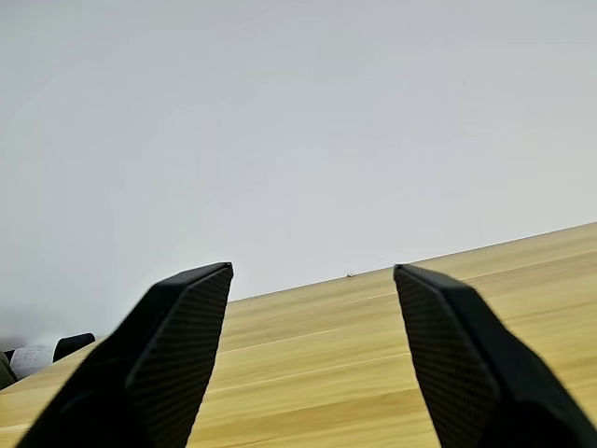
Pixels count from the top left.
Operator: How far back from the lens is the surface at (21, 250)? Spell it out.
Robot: seventy-nine centimetres
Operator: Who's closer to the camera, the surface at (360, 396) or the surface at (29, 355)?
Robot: the surface at (360, 396)
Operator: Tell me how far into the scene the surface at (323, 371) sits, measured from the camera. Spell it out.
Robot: thirty-five centimetres
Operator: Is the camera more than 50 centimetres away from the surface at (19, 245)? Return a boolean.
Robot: true
